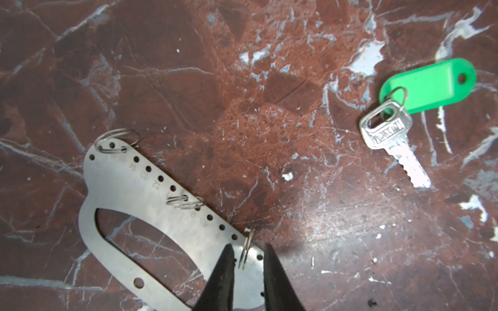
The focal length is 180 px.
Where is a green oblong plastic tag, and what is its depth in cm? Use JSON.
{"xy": [438, 84], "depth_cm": 9.6}
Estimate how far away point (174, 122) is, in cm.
11.4
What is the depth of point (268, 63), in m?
0.106
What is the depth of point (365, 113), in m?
0.104
